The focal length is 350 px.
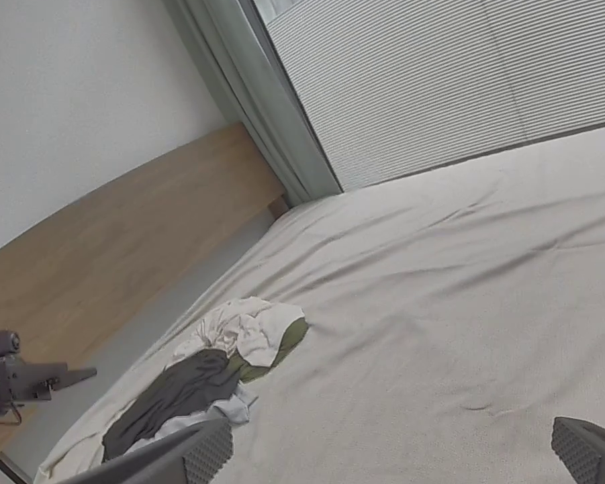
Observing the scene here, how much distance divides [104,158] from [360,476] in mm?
1271

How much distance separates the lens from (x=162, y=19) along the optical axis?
1.42 metres

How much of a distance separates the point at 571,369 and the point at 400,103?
1211mm

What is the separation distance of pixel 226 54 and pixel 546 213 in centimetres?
136.4

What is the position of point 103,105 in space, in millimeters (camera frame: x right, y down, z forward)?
(-759, -496, 1208)

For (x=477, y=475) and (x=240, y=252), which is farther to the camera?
(x=240, y=252)

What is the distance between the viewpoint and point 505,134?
1.10 m

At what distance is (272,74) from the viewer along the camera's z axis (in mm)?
1390

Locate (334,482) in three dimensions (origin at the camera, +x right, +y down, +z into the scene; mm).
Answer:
(25, 284, 361)

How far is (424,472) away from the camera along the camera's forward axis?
30.9 cm

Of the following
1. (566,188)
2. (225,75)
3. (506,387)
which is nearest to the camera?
(506,387)

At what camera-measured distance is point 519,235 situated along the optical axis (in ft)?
1.83

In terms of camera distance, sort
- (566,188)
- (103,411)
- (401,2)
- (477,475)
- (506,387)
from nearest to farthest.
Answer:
(477,475)
(506,387)
(566,188)
(103,411)
(401,2)

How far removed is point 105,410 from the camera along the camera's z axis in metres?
0.83

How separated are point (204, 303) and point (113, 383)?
380mm

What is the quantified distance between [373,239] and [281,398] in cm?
49.1

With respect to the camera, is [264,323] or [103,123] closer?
[264,323]

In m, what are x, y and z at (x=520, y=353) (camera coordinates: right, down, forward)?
(0.262, 0.140, 0.358)

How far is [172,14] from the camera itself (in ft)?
4.73

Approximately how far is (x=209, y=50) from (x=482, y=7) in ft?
3.66

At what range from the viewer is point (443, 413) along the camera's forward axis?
1.176ft

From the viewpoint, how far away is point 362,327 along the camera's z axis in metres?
0.60
